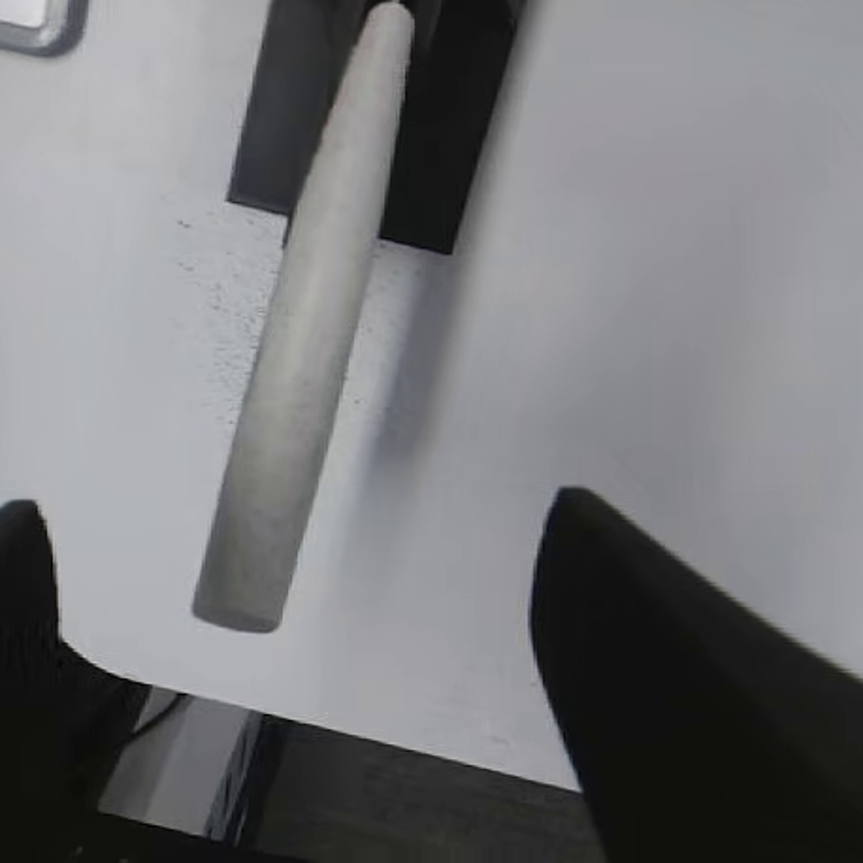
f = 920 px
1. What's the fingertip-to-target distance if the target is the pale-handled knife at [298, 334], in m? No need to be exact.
The fingertips are 0.06 metres from the pale-handled knife at [298, 334].
